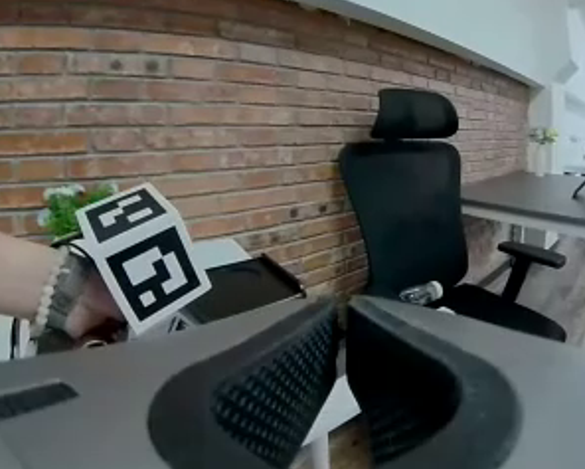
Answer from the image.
Depth to the point at (x=410, y=56), please.
a: 12.3 cm b: 50.8 cm c: 103.4 cm d: 25.0 cm
c
Could you estimate how far the point at (x=548, y=30) is from the camera?
a: 320.3 cm b: 70.4 cm c: 150.2 cm
c
Depth to the point at (x=368, y=169), please.
a: 47.2 cm b: 96.9 cm c: 23.0 cm
b
If I'm looking through this camera, how far away is the point at (x=293, y=36)?
a: 46.8 cm b: 78.8 cm
b
Compute the depth of the point at (x=64, y=131) in camera coordinates.
a: 526.3 cm b: 60.8 cm c: 256.3 cm d: 124.8 cm
b
Work out how far the point at (x=481, y=8) is from the camera's viewpoint.
a: 25.1 cm b: 50.5 cm c: 101.7 cm d: 204.8 cm
c
